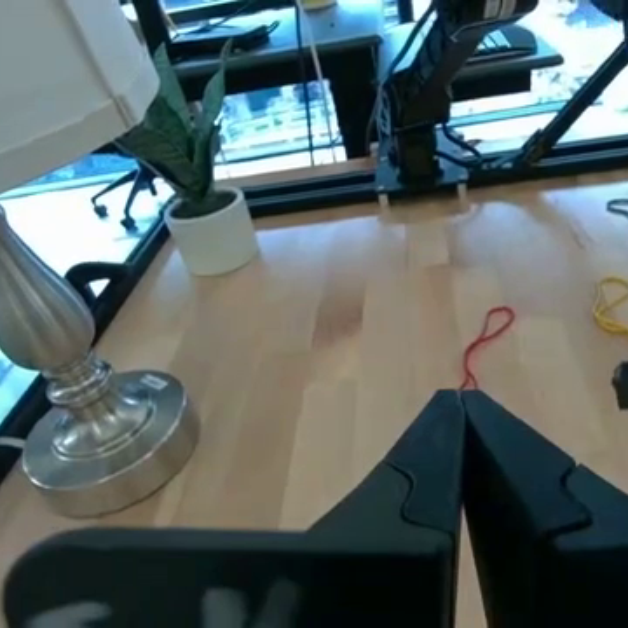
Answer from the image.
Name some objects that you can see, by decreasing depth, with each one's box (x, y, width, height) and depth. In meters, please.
- black desk: [174, 0, 210, 159]; 1.014 m
- potted green plant: [117, 47, 141, 229]; 0.646 m

